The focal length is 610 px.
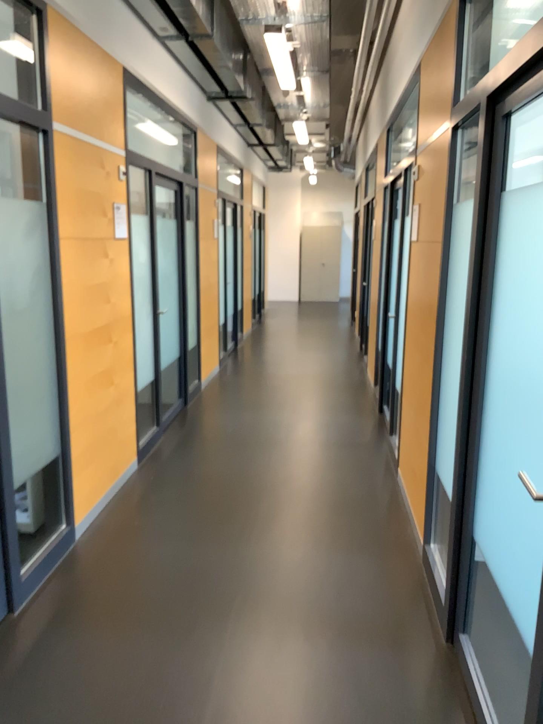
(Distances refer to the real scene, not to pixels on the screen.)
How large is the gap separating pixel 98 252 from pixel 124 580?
177cm

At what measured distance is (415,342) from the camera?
11.8ft

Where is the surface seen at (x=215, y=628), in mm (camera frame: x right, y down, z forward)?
(-228, 1124, 2494)

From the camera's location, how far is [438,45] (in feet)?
10.9

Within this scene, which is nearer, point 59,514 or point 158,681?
point 158,681

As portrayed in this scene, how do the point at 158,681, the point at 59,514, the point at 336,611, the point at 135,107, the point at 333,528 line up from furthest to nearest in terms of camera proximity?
the point at 135,107
the point at 333,528
the point at 59,514
the point at 336,611
the point at 158,681

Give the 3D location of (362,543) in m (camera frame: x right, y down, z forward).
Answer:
(0.48, 0.99, 3.19)

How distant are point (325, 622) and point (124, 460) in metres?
1.88

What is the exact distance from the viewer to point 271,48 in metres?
4.44

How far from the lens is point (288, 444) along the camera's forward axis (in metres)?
4.70

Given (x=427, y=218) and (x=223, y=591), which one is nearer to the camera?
(x=223, y=591)

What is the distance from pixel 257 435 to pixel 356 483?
45.0 inches

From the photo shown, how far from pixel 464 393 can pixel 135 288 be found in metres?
2.70

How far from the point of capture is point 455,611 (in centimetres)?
235

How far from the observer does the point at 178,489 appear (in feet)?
12.6

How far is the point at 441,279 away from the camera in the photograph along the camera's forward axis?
2.95m

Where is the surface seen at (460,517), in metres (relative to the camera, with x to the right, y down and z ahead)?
(0.72, 0.62, 2.29)

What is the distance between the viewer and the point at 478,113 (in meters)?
2.33

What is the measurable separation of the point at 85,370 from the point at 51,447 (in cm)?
54

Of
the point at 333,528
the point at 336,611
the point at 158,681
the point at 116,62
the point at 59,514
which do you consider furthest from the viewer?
the point at 116,62

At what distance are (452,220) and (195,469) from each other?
240cm

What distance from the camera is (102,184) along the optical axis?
3.44 m
